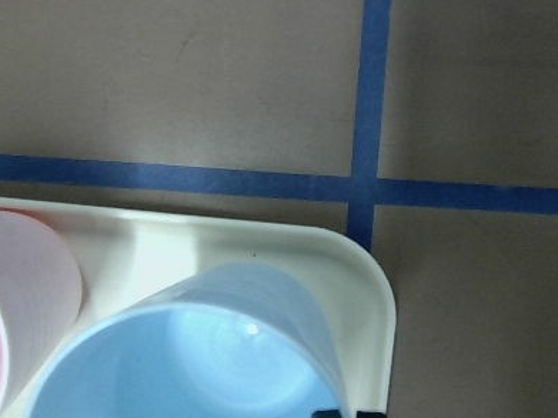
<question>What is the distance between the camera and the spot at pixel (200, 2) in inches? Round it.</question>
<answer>Approximately 10 inches.</answer>
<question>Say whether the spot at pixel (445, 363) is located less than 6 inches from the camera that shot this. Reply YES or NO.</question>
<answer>NO</answer>
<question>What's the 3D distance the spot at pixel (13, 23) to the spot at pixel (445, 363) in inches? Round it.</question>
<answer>That's roughly 8 inches.</answer>
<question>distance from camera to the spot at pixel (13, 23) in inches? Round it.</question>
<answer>10 inches.</answer>
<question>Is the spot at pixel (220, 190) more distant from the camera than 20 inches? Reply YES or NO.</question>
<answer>NO</answer>
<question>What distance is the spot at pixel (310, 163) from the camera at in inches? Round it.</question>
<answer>Close to 10 inches.</answer>
